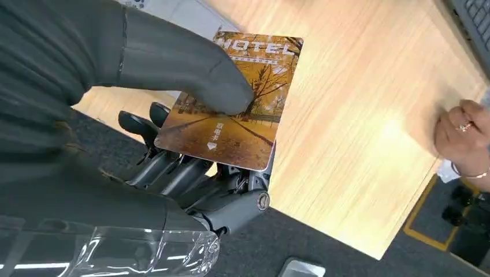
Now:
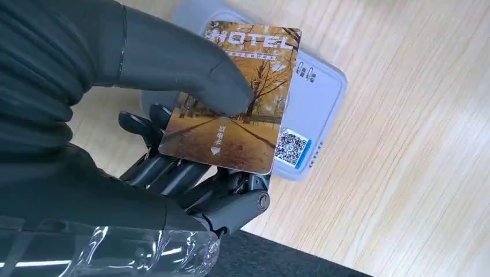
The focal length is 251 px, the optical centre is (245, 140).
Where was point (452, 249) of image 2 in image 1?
[340, 198]
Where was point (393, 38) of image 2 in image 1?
[302, 29]
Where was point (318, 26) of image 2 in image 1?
[246, 11]
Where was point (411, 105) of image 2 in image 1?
[313, 82]
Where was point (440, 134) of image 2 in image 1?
[334, 107]
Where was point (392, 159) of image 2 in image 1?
[297, 121]
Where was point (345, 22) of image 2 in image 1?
[267, 11]
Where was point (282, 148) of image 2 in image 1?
hidden
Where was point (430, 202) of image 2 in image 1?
[325, 159]
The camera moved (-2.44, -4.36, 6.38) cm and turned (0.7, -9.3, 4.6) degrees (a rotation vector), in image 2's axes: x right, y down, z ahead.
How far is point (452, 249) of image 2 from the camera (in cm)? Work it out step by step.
In image 1: (340, 198)
Lens distortion: small
With the camera's turn undone = (340, 198) rotated by (-0.7, 9.3, -4.6) degrees = (395, 196)
Parallax in x = 395 − 452 = -57 px
Pixels from centre = 395 − 245 = 150 px
Depth = (focal length × move right − pixels from centre × move ahead) / parallax = (251 × (-2.44) − 150 × 6.38) / (-57) = (-612.44 − 957) / (-57) = -1569.44 / (-57) = 27.5 cm
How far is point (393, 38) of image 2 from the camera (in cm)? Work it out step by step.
In image 1: (302, 29)
Lens distortion: small
With the camera's turn undone = (302, 29) rotated by (-0.7, 9.3, -4.6) degrees = (337, 21)
Parallax in x = 337 − 393 = -56 px
Pixels from centre = 337 − 245 = 92 px
Depth = (focal length × move right − pixels from centre × move ahead) / parallax = (251 × (-2.44) − 92 × 6.38) / (-56) = (-612.44 − 586.96) / (-56) = -1199.4 / (-56) = 21.4 cm
